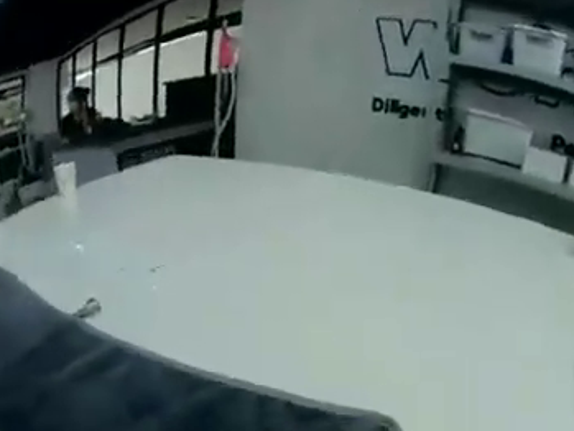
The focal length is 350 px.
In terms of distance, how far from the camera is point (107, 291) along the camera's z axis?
1.253 ft

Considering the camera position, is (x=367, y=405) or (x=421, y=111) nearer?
(x=367, y=405)

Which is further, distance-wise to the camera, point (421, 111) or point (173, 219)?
point (421, 111)

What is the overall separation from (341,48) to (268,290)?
246.7 cm

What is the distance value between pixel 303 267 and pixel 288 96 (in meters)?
2.488

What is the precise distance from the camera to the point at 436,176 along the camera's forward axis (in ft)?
7.412

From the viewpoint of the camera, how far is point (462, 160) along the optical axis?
1688 mm

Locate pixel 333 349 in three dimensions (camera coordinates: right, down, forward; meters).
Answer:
(0.039, 0.117, 0.286)

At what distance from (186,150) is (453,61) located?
6.664 ft

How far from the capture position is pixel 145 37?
411.8cm

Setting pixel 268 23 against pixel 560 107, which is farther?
pixel 268 23

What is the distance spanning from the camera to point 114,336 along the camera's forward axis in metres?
0.305

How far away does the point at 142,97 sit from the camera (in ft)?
14.495

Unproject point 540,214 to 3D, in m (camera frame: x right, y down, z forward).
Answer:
(1.659, -0.092, 1.886)

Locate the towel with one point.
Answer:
(55,379)

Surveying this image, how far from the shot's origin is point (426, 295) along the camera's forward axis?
1.207 feet

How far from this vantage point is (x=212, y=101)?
3.571 metres

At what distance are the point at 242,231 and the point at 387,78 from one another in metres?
2.187
